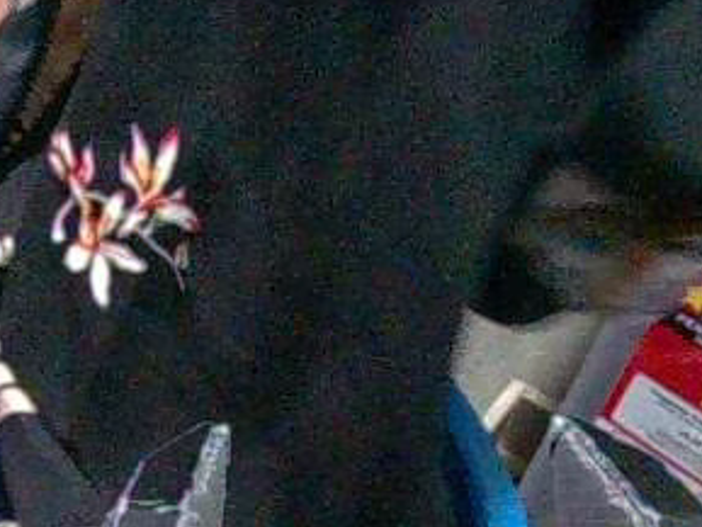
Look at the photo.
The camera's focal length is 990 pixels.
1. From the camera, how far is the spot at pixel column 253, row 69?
around 0.22 m
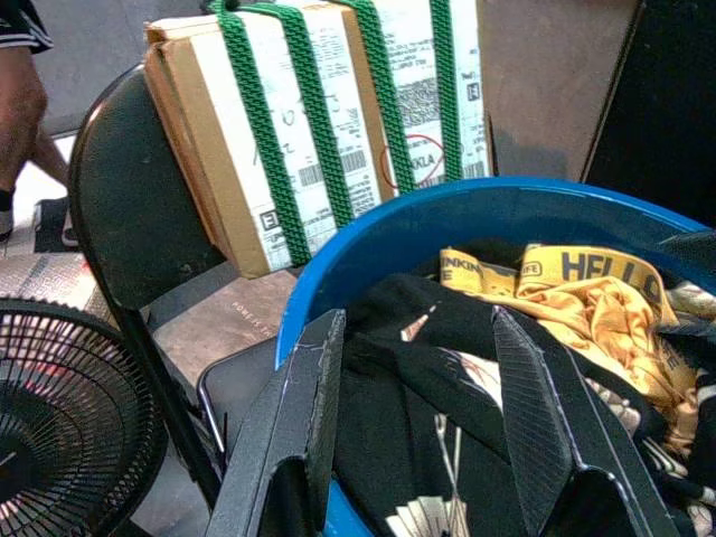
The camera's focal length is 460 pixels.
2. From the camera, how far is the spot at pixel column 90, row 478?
around 0.49 m
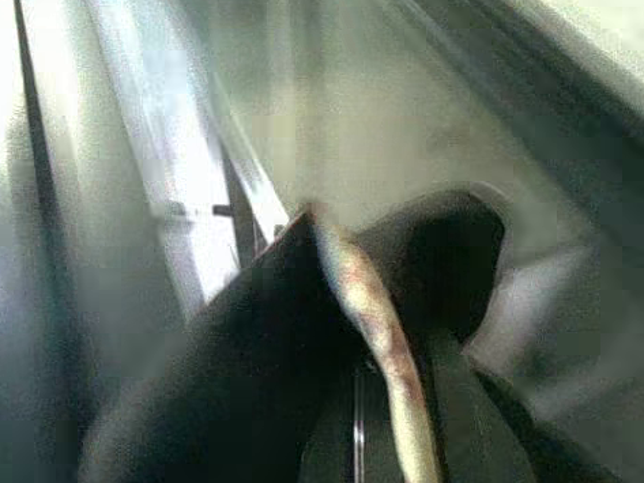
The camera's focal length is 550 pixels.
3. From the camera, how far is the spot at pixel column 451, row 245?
around 0.11 m
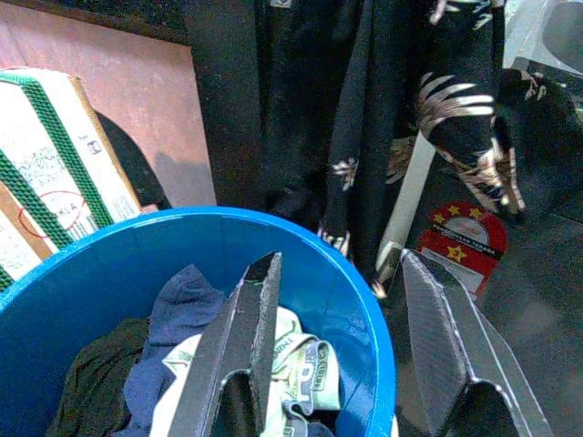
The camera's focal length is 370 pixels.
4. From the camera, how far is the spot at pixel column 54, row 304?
around 0.31 m
